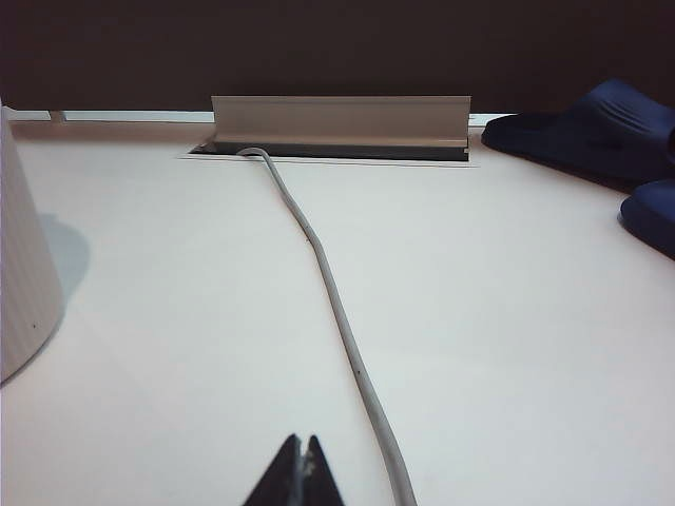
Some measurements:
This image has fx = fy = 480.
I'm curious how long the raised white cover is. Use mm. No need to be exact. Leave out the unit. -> 371
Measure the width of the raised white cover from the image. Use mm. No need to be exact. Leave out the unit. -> 64
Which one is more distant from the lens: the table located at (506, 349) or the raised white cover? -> raised white cover
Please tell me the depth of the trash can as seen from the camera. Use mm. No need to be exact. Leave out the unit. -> 300
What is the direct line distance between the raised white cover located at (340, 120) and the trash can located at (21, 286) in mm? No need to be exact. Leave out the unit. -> 482
